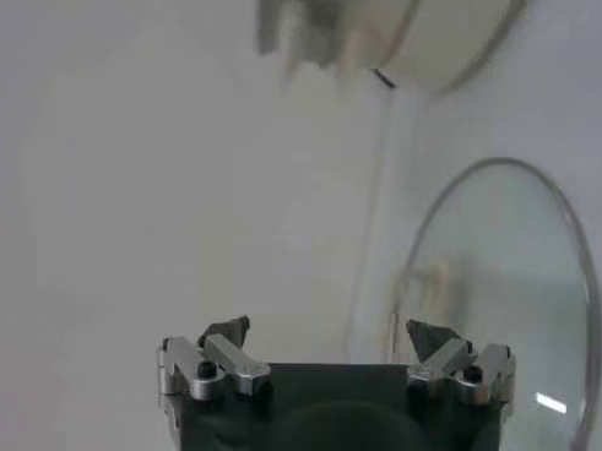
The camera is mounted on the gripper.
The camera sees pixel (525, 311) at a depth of 11 in.
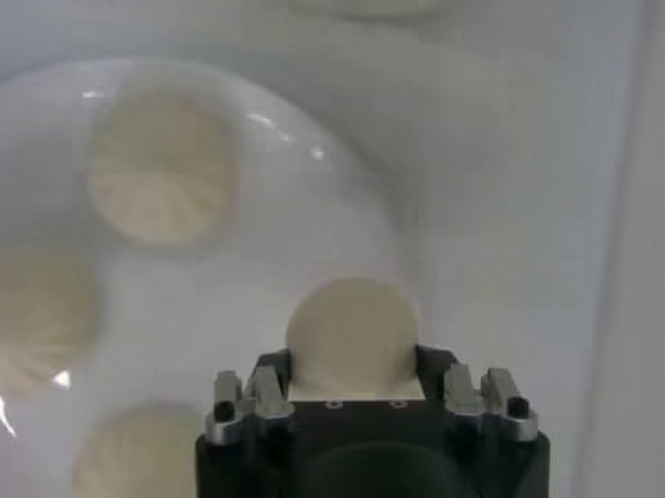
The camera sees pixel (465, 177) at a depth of 14 in.
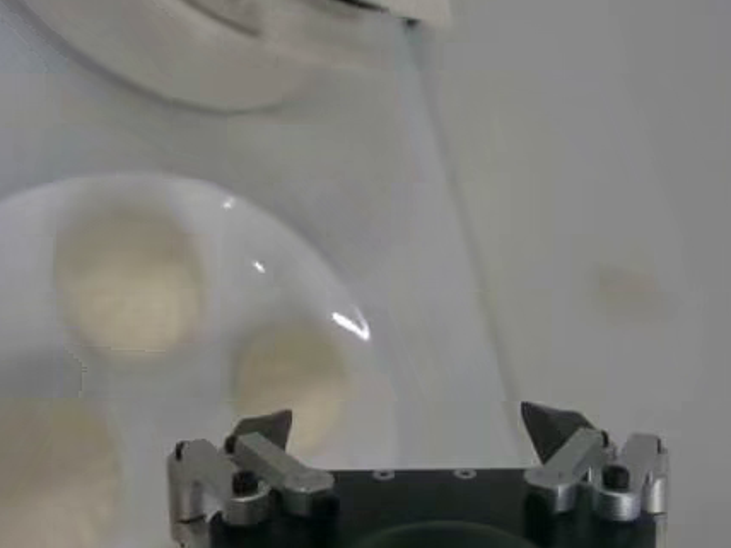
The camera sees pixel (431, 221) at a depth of 22 in.
